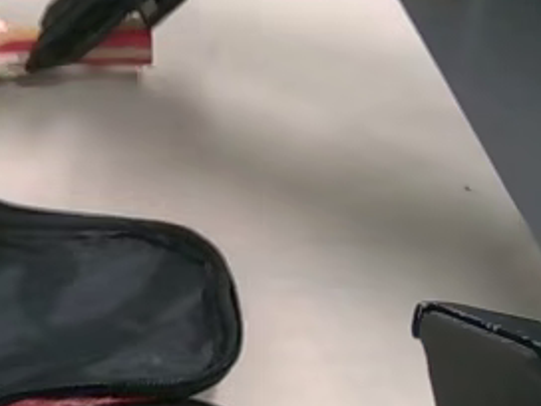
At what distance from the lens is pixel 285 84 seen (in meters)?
0.46

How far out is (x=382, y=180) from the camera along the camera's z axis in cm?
39.5

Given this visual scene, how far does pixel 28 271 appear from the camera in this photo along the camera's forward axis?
0.32 m

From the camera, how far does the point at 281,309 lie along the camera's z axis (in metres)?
0.32

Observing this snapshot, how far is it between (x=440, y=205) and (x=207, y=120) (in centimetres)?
12.9

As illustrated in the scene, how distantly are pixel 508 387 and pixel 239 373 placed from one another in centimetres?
21.1

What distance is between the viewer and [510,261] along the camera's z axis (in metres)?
0.35

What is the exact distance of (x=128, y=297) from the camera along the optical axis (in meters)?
0.31

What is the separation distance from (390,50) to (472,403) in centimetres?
43.1

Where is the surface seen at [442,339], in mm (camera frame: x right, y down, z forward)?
(21, 17, 103)

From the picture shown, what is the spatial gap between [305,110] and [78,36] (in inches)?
5.13

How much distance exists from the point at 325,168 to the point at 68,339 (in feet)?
0.54

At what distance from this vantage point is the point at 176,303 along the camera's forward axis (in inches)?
12.18

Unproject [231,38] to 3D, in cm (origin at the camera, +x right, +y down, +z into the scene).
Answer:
(-2.6, -10.3, 50.6)

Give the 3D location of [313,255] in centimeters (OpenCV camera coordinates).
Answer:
(1.7, 2.3, 34.6)

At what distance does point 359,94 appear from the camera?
461mm

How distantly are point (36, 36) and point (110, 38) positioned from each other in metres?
0.04

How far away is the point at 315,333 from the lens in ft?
1.01
